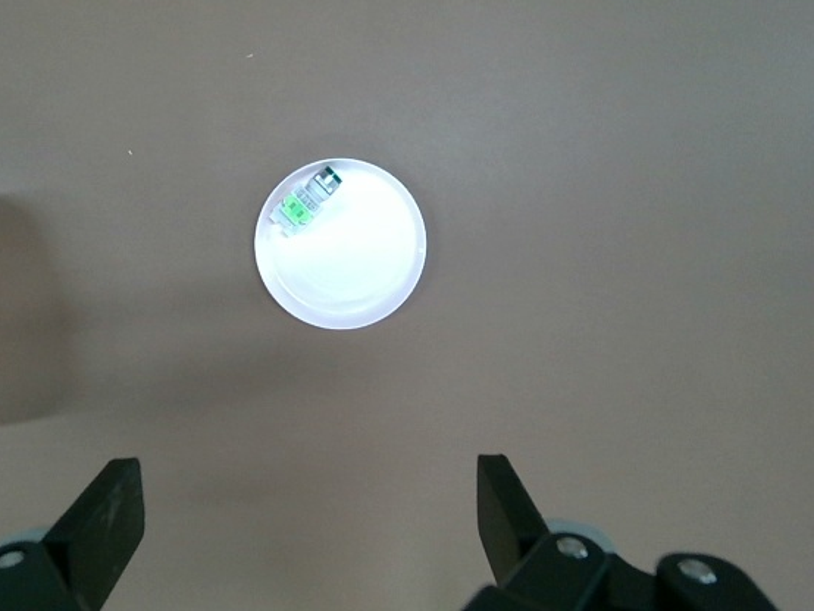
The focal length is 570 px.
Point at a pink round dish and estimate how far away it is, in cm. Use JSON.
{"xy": [359, 275], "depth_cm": 62.9}
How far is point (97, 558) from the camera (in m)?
0.12
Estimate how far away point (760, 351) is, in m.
0.64
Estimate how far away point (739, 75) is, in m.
0.61
